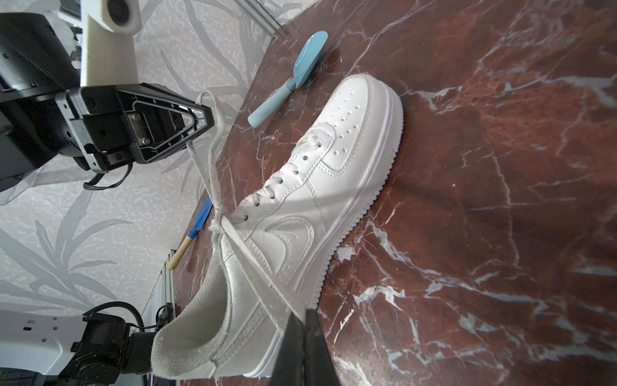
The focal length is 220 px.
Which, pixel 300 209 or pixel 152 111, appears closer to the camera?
pixel 300 209

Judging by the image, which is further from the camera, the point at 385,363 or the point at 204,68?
the point at 204,68

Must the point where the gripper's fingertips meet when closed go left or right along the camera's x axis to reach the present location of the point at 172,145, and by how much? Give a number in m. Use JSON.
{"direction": "left", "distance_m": 0.122}

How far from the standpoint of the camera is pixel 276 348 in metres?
0.183

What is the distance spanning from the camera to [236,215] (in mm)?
164

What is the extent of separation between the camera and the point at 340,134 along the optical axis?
16.8cm

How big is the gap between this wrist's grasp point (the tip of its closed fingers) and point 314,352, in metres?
0.026

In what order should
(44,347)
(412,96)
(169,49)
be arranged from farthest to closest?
(169,49), (44,347), (412,96)

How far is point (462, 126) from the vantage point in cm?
16.1

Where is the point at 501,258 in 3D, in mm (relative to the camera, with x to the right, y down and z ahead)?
(114, 34, 122)

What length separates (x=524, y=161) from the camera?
0.129 meters

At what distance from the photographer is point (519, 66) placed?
0.479 ft

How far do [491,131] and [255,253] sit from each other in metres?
0.180

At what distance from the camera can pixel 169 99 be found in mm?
193

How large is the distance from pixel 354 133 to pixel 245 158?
1.137ft

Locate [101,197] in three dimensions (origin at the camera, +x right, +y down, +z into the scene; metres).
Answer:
(-0.538, 0.007, 0.587)

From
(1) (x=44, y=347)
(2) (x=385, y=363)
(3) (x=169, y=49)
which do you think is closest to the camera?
(2) (x=385, y=363)

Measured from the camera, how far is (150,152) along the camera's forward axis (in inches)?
8.42

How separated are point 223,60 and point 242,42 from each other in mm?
76

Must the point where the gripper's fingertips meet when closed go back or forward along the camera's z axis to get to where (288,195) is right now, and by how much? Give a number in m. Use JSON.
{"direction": "forward", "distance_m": 0.073}

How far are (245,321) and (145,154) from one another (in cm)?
17.4

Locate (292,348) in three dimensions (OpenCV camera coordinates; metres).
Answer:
(-0.003, 0.047, 0.071)

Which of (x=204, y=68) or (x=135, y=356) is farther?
(x=204, y=68)

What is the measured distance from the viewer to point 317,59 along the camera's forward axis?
368 millimetres

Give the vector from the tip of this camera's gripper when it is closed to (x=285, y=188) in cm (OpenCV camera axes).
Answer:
(-1.1, -5.5, 7.5)

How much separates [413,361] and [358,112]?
0.544 ft

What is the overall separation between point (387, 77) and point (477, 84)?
9.1cm
